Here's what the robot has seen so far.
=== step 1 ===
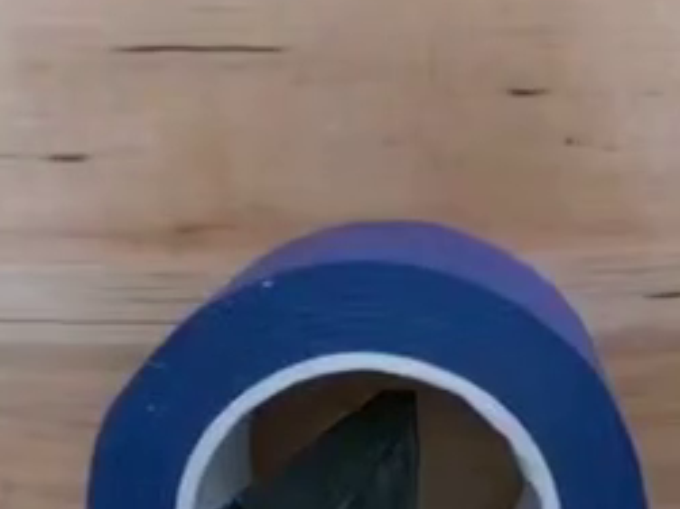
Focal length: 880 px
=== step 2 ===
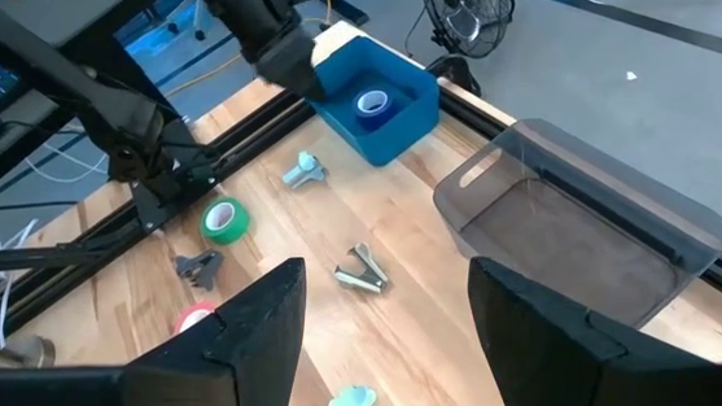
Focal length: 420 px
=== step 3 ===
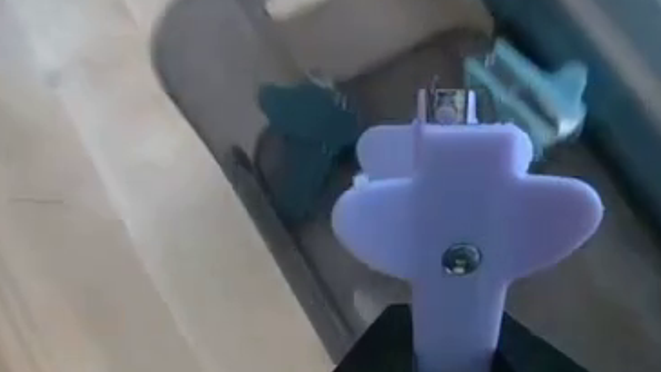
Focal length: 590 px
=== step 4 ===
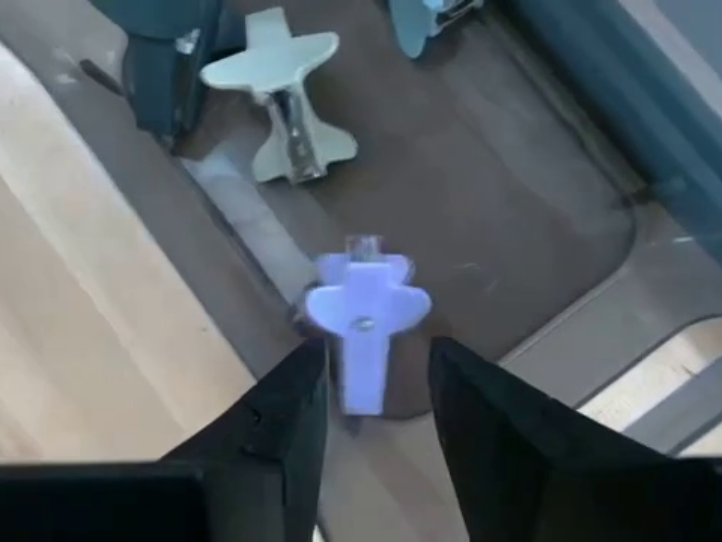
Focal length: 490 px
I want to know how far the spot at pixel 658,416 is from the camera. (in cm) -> 17 centimeters
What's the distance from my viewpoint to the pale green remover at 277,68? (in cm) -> 13 centimeters
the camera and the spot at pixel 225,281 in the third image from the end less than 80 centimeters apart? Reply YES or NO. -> YES
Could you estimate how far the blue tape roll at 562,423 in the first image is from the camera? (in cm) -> 9 centimeters
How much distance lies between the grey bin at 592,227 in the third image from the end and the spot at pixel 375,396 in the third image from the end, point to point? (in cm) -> 27 centimeters
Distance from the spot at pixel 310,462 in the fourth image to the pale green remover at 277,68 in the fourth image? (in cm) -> 10 centimeters
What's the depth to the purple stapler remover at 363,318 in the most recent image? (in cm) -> 12 centimeters
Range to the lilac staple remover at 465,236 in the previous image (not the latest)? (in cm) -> 7 centimeters
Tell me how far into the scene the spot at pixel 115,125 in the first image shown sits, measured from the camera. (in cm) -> 12 centimeters
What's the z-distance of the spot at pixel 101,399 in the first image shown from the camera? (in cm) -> 13 centimeters
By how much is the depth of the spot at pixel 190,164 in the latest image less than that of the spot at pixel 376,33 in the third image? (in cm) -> 10 centimeters
